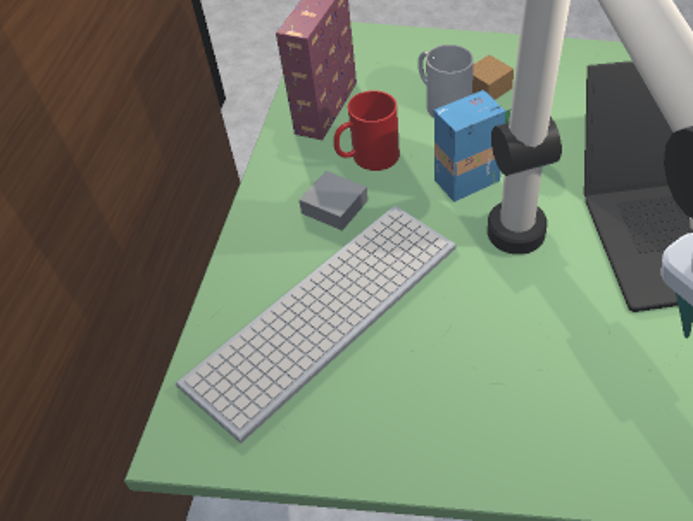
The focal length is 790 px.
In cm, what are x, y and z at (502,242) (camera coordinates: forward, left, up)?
(120.0, -24.1, 2.8)

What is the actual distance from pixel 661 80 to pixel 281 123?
938 millimetres

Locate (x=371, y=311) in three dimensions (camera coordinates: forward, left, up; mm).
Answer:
(1152, -37, -74)

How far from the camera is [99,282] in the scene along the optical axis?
4.745 ft

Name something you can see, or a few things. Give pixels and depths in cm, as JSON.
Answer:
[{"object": "keyboard", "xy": [314, 323], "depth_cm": 114.6}, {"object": "mug", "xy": [371, 137], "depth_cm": 130.2}, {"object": "box", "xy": [318, 57], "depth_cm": 131.5}]

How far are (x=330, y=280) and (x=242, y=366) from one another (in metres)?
0.18

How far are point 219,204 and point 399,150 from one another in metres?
0.73

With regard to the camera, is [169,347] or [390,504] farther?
[169,347]

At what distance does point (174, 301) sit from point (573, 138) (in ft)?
3.01

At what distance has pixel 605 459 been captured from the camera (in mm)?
982

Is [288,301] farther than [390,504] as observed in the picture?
Yes

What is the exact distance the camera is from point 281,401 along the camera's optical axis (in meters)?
1.08

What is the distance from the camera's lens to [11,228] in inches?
46.88

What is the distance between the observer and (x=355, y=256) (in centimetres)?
122.2

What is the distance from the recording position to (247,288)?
122.0 cm

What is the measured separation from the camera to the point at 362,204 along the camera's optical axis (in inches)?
51.35

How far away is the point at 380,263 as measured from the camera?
47.50 inches
